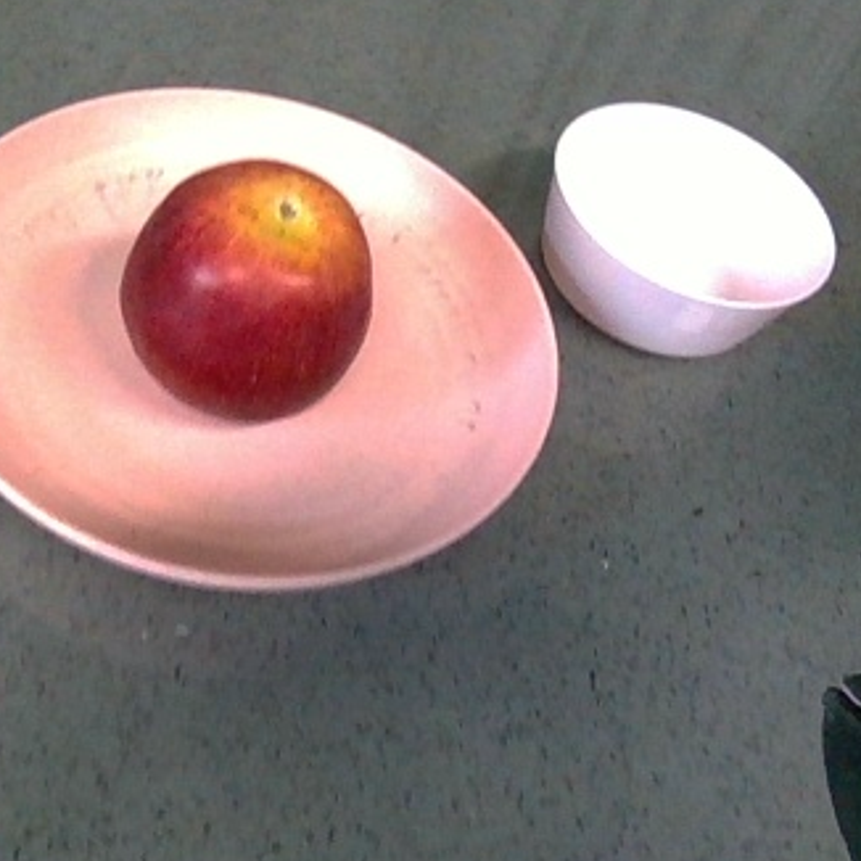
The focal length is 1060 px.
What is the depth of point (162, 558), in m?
0.30
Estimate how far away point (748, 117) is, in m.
0.54
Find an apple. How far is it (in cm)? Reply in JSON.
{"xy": [244, 286], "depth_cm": 30.5}
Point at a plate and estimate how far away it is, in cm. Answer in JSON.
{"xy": [349, 489], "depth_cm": 35.2}
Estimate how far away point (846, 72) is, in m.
0.59
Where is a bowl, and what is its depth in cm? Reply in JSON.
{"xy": [685, 233], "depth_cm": 46.5}
